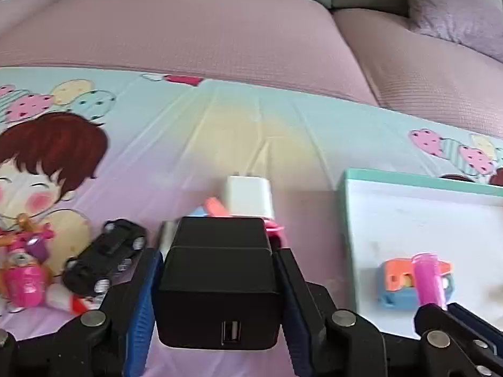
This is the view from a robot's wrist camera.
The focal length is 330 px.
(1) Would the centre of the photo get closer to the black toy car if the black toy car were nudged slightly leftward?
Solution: no
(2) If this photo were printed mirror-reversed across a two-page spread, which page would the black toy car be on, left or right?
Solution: right
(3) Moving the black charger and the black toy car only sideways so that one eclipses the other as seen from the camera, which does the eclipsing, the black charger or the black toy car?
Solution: the black charger
